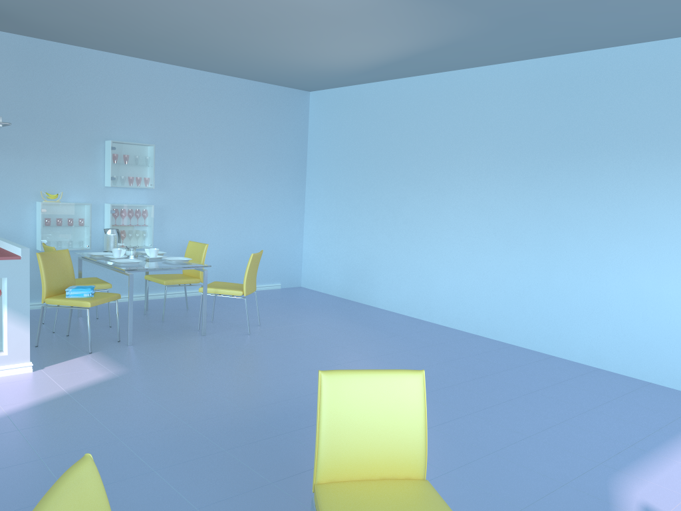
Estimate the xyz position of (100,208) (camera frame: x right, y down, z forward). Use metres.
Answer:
(-2.40, -0.47, 5.91)

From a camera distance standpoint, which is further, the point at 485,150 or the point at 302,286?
the point at 302,286

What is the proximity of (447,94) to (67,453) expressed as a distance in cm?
462

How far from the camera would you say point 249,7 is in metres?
4.12

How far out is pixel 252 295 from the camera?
6903 mm

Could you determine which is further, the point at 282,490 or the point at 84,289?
the point at 84,289

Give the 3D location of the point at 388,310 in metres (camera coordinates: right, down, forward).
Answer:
(0.52, 0.60, 6.45)

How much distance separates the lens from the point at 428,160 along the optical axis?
19.4 ft

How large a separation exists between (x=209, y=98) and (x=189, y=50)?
1.06 m

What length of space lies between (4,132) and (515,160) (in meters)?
4.55

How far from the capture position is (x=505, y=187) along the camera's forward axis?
5230 millimetres

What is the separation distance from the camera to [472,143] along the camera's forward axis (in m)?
5.54

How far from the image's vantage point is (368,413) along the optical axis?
1834 mm

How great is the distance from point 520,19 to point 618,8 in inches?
24.4

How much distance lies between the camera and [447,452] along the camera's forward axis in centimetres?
292

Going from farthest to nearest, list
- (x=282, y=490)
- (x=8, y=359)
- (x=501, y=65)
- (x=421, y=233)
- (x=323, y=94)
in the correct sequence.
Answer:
(x=323, y=94)
(x=421, y=233)
(x=501, y=65)
(x=8, y=359)
(x=282, y=490)

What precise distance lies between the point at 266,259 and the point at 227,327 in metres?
2.11

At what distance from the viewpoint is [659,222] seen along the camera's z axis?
168 inches

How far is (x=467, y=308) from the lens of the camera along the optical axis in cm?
558

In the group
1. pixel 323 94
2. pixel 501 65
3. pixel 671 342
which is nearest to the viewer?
pixel 671 342

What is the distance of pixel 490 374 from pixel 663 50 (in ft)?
8.90

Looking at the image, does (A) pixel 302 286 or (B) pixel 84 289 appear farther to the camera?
(A) pixel 302 286

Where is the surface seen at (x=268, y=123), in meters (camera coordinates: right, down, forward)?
(-0.87, -1.59, 7.12)
